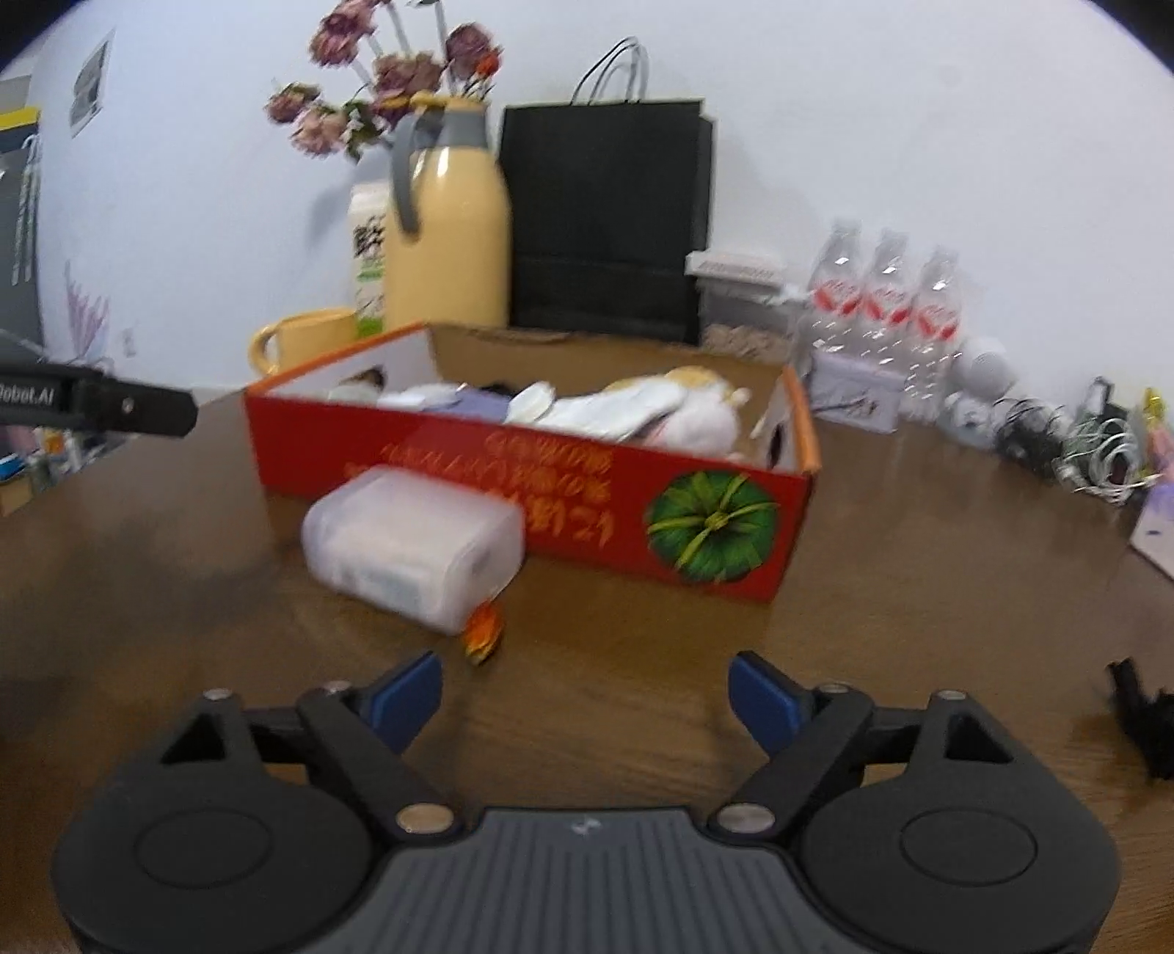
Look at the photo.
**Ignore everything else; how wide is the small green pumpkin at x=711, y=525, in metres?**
Something like 0.059 metres.

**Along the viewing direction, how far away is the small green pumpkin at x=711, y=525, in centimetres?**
23.7 centimetres from the camera.

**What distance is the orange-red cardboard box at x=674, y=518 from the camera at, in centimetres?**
It's 24.0 centimetres away.

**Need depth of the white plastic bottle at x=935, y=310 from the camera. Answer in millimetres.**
The white plastic bottle at x=935, y=310 sits about 495 millimetres away.

